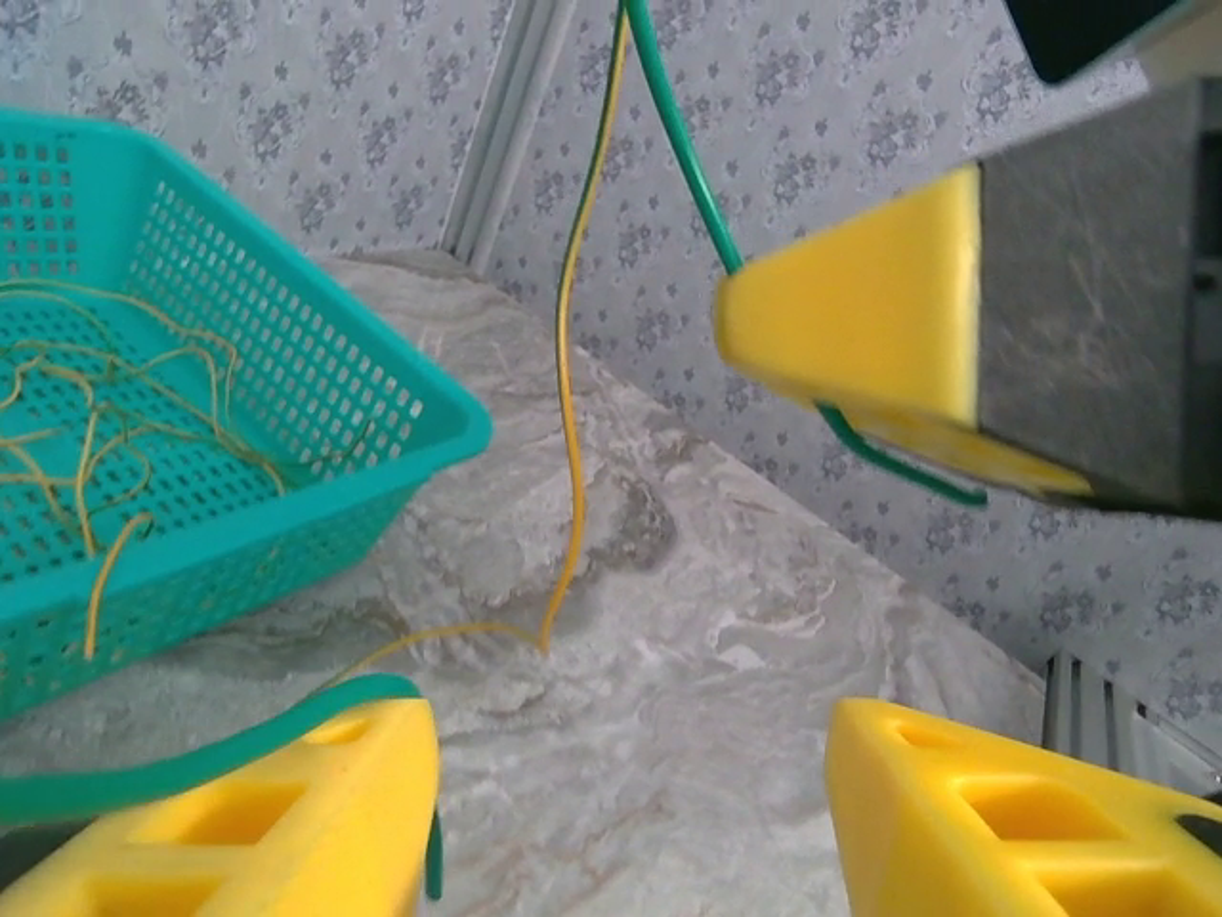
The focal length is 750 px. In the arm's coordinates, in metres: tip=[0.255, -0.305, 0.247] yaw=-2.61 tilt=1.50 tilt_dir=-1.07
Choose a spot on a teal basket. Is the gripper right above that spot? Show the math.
Teal basket: pixel (358, 419)
Going straight down, the gripper lands: below the picture
Offset right in the picture ≈ -0.097 m
Offset up in the picture ≈ 0.307 m
Picture right, in the arm's axes = (cos(yaw), sin(yaw)) = (cos(-2.61), sin(-2.61)) = (-0.862, -0.507)
Picture up, in the arm's axes = (-sin(yaw), cos(yaw)) = (0.507, -0.862)
Move = offset right · picture right + offset up · picture up = -0.097 · (-0.862, -0.507) + 0.307 · (0.507, -0.862) = (0.239, -0.215) m
Goal = tip + move = (0.255, -0.305) + (0.239, -0.215) = (0.494, -0.520) m
Length of the move = √(0.239² + (-0.215)²) = 0.321 m
Lined up (within 0.02 m)? 0.321 ≥ 0.02, so no
